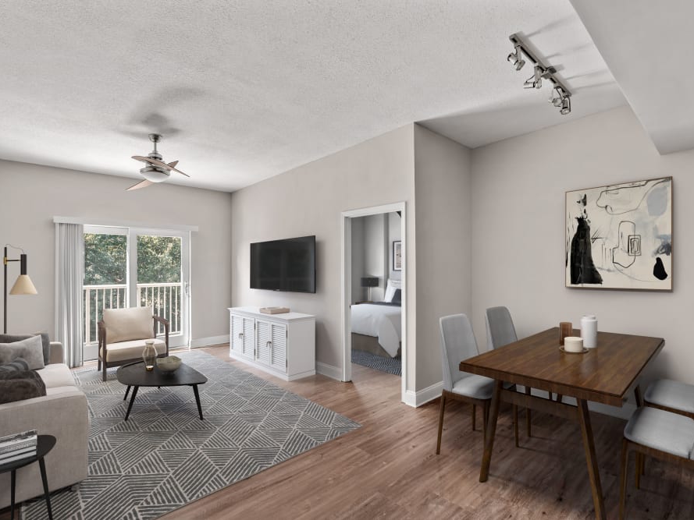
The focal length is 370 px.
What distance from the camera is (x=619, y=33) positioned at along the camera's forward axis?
1.60 m

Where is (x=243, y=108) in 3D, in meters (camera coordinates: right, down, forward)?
(-0.92, -1.35, 3.26)

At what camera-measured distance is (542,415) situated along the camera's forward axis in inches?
131

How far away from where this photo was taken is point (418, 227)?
3631mm

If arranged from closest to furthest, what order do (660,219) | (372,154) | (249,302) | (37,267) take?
(660,219), (372,154), (37,267), (249,302)

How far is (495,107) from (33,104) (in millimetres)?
3985

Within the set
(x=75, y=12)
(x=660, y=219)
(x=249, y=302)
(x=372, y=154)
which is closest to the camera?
(x=75, y=12)

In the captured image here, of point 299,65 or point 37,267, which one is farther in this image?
point 37,267

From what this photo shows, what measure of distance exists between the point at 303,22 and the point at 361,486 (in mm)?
2809

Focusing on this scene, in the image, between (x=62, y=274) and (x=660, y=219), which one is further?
(x=62, y=274)

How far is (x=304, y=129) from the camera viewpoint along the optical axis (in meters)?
3.76

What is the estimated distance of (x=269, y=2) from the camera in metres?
1.94

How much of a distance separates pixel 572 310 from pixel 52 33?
455 centimetres

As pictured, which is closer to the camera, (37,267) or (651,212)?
(651,212)

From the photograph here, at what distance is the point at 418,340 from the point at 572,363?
1524mm

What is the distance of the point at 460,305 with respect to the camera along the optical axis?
4160 millimetres

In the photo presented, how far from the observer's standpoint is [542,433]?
3.00 meters

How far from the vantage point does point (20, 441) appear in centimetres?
180

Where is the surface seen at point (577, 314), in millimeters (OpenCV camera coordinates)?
(2189, 520, 3566)

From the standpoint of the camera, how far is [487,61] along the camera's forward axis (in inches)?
100

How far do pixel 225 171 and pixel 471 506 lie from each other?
4858 millimetres

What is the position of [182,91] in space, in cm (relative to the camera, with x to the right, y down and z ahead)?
(-132, -135, 292)

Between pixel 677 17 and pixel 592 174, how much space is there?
2.21 m
